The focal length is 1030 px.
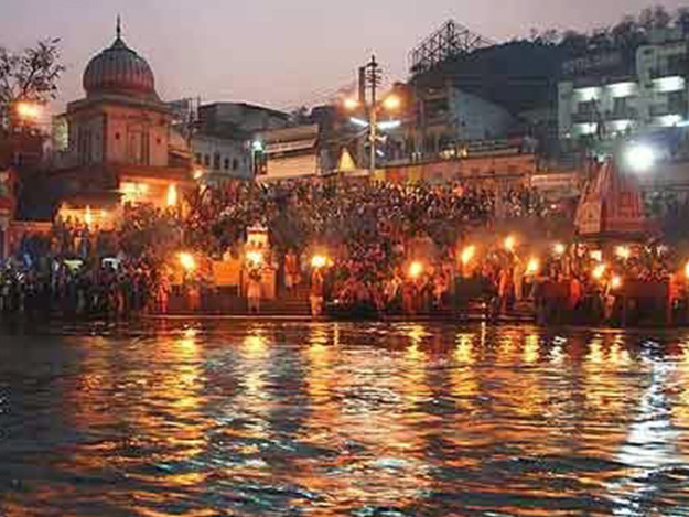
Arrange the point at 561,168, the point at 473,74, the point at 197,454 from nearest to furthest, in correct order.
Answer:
the point at 197,454 < the point at 561,168 < the point at 473,74

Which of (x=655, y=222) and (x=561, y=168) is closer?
(x=655, y=222)

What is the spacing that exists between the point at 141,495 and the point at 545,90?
2782 inches

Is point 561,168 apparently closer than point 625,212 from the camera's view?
No

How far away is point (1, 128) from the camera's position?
57848mm

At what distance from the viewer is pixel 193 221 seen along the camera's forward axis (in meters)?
39.6

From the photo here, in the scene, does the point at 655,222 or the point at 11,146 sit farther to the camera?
the point at 11,146

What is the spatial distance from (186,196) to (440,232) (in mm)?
14769

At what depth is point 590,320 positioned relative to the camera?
29.5 metres

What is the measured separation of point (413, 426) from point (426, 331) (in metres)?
15.0

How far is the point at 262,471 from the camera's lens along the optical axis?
30.7 ft

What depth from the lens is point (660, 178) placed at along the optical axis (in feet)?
174

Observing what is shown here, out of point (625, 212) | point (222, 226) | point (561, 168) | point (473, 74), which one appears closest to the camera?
point (625, 212)

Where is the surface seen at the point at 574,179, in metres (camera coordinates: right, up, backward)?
(11.77, 4.06, -52.84)

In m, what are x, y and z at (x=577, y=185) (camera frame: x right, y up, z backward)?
(11.71, 3.66, -52.06)

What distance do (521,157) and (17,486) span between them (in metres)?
50.2

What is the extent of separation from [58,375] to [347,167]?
149 ft

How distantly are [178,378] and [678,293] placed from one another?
59.1ft

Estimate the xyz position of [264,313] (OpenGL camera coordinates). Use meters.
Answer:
(-2.60, -1.78, -33.19)

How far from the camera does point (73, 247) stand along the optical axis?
1724 inches

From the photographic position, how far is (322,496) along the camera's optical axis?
8.34 metres

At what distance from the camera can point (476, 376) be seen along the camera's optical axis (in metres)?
16.6

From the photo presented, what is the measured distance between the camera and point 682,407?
13.4m
